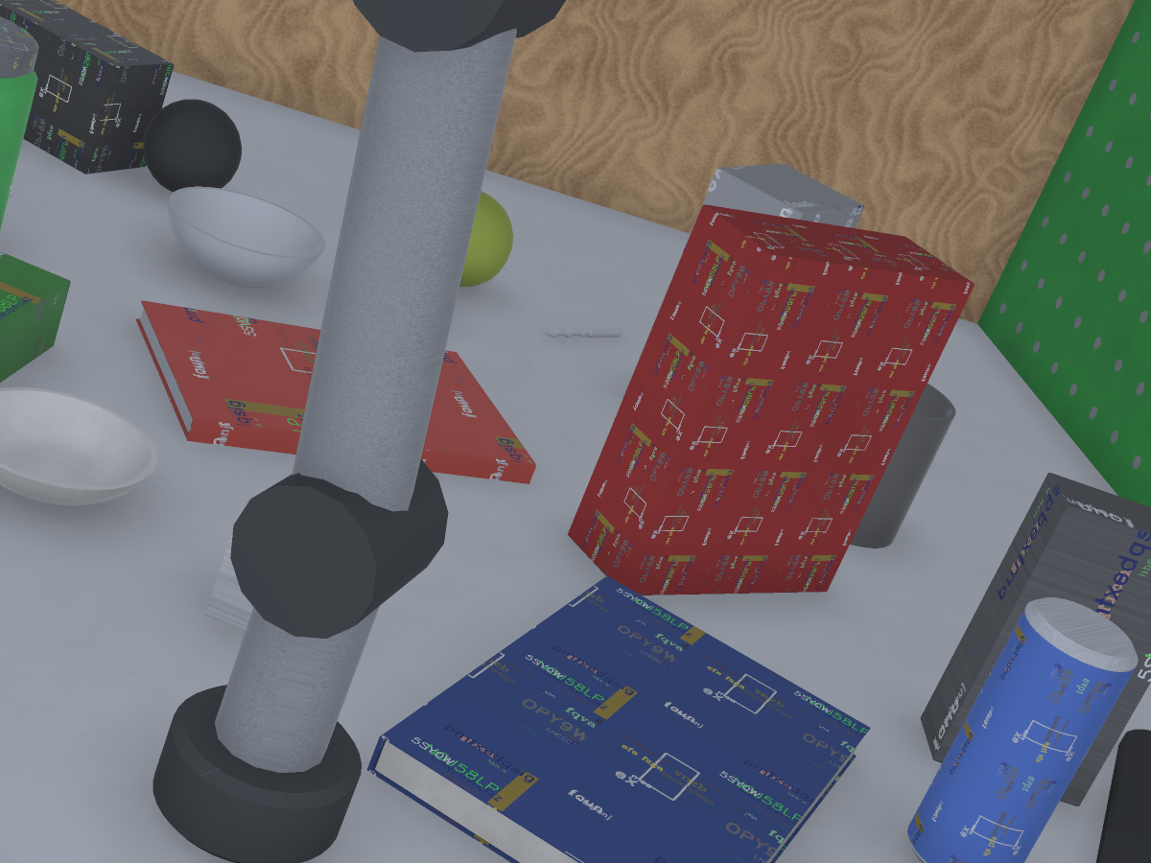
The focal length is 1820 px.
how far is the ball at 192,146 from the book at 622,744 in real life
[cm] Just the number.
60.4
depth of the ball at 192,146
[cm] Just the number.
122.5
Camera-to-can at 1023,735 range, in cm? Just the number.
79.6
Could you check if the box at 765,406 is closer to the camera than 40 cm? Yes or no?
no
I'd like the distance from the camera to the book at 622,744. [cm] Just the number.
80.3
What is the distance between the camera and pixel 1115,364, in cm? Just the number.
146.6
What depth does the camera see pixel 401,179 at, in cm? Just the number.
58.5
